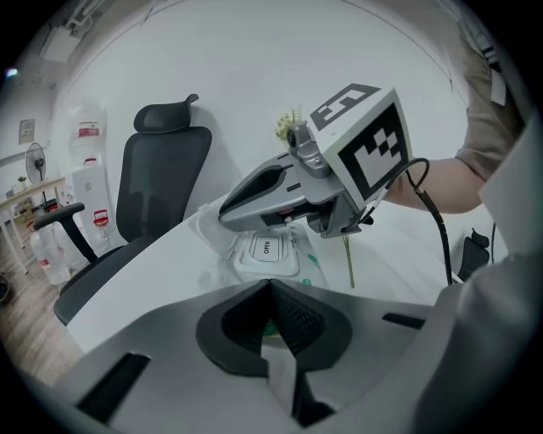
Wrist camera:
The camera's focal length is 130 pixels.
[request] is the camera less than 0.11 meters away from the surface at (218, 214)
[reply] no
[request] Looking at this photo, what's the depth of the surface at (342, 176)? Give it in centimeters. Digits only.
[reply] 7.3
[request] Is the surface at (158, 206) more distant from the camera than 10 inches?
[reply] yes
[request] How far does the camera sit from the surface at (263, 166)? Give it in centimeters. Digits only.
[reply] 16.0
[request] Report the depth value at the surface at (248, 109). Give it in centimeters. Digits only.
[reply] 43.6
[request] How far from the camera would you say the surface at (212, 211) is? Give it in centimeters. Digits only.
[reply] 15.0
